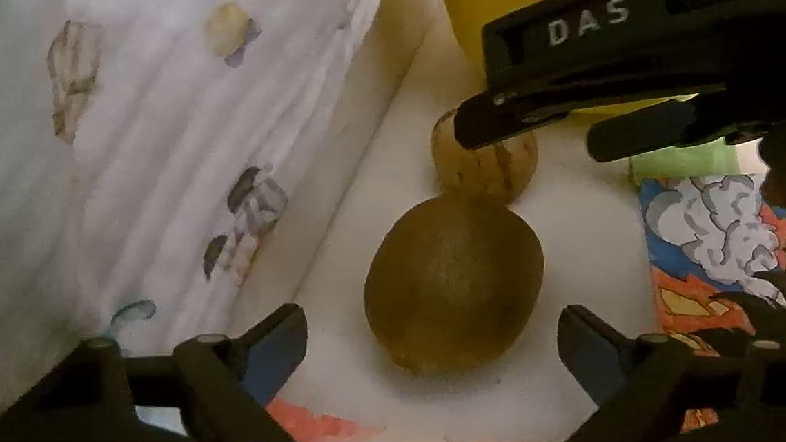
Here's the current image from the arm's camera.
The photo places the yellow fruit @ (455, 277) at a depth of 15 cm.
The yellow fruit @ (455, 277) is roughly 5 cm across.
